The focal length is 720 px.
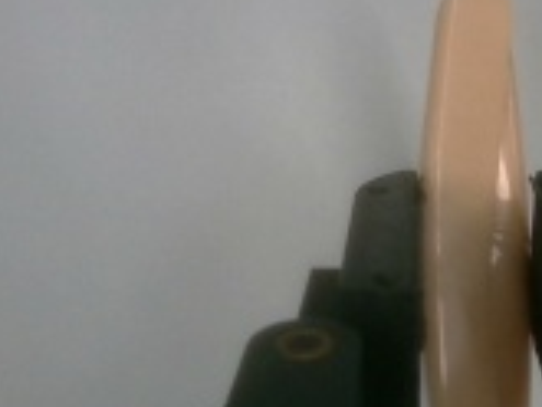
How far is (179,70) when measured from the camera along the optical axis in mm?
175

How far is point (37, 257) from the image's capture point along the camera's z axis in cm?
17.5

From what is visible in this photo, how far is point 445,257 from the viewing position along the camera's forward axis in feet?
0.278

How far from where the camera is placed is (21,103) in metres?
0.183

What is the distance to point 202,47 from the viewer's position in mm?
174

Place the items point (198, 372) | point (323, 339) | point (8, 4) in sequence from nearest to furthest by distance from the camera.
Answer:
point (323, 339)
point (198, 372)
point (8, 4)

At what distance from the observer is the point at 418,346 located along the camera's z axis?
71 mm

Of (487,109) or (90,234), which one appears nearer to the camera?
(487,109)

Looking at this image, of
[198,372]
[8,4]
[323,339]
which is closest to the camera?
[323,339]

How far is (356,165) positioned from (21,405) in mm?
90

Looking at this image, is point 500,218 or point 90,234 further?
point 90,234

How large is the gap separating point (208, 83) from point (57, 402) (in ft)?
0.255

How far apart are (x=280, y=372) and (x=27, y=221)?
4.98 inches

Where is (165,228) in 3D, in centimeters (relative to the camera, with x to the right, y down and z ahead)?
(-2.2, 0.5, 16.8)

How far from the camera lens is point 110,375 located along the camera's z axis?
16.6 cm

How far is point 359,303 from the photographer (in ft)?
0.230

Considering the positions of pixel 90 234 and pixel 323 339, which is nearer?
pixel 323 339

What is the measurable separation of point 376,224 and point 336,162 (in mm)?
79

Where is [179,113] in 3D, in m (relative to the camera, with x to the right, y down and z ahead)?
(-0.020, -0.021, 0.173)

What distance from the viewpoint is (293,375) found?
0.209 feet

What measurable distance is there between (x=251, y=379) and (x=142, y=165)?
11.4 cm

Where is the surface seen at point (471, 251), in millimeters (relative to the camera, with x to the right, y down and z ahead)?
(24, 6, 84)
